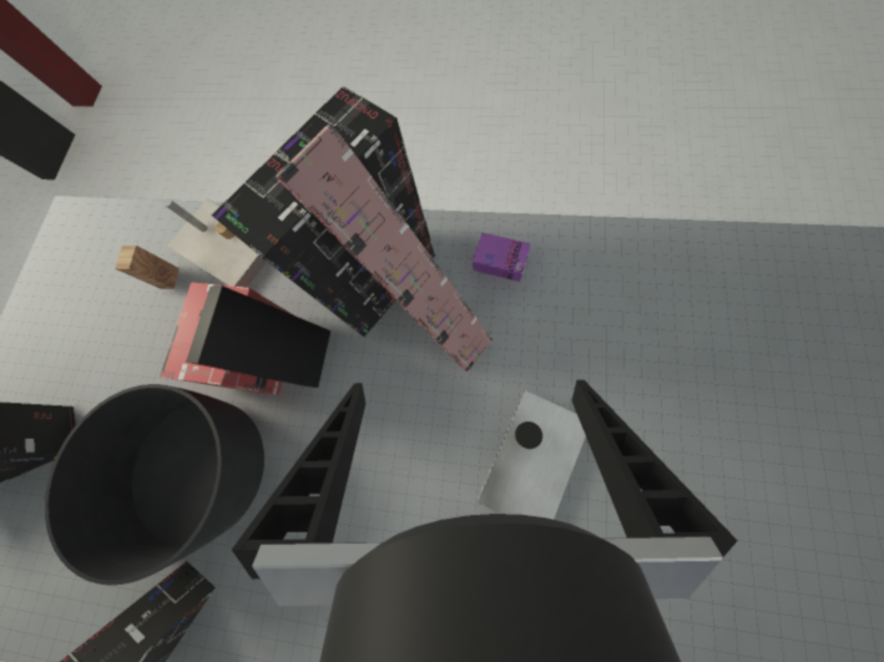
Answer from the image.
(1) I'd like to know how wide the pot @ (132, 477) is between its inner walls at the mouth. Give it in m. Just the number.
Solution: 0.16
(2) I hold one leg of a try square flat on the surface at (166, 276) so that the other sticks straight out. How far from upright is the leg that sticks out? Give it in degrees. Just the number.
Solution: 90
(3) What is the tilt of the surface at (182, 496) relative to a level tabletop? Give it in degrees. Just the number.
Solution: 0
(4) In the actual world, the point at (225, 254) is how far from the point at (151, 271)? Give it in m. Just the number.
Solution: 0.08
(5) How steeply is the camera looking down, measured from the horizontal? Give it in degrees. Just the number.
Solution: 73
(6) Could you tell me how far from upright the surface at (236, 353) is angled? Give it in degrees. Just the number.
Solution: 19
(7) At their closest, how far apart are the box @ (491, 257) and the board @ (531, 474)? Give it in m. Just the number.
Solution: 0.12
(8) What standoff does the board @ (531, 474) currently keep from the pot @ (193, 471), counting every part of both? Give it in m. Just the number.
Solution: 0.22
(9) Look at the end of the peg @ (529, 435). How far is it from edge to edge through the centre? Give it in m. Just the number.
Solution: 0.03
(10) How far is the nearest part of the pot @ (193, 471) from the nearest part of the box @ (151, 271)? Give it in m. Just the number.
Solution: 0.15
